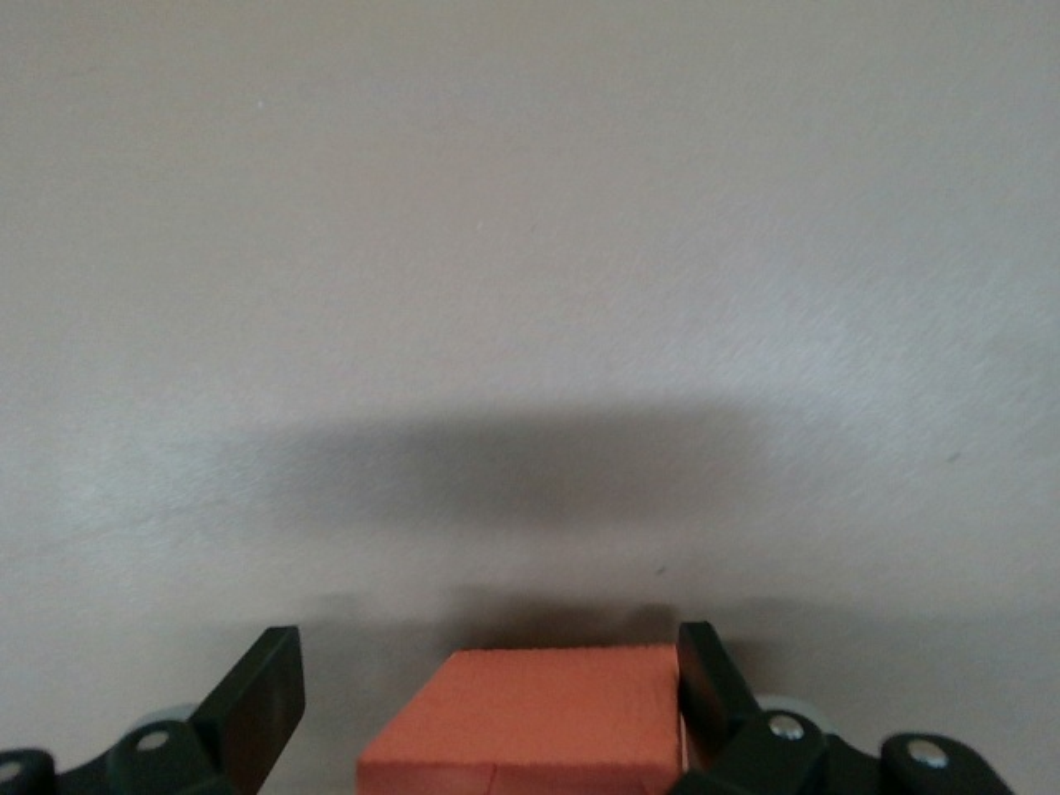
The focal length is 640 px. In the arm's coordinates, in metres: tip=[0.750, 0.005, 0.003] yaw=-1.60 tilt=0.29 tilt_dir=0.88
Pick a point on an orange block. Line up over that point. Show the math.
Orange block: pixel (530, 717)
Going straight down, the gripper lands at: (497, 627)
Gap right in the picture ≈ 0.018 m
Gap up in the picture ≈ -0.006 m
Picture right, in the arm's axes = (cos(yaw), sin(yaw)) = (cos(-1.60), sin(-1.60)) = (-0.029, -1.000)
Picture up, in the arm's axes = (-sin(yaw), cos(yaw)) = (1.000, -0.029)
Move = gap right * picture right + gap up * picture up = 0.018 * (-0.029, -1.000) + (-0.006) * (1.000, -0.029) = (-0.007, -0.018) m
Target = tip + move = (0.750, 0.005) + (-0.007, -0.018) = (0.743, -0.013) m
Length of the move = sqrt((-0.007)^2 + (-0.018)^2) = 0.019 m
Lined up before moving (within 0.02 m)? 0.019 < 0.02, so yes
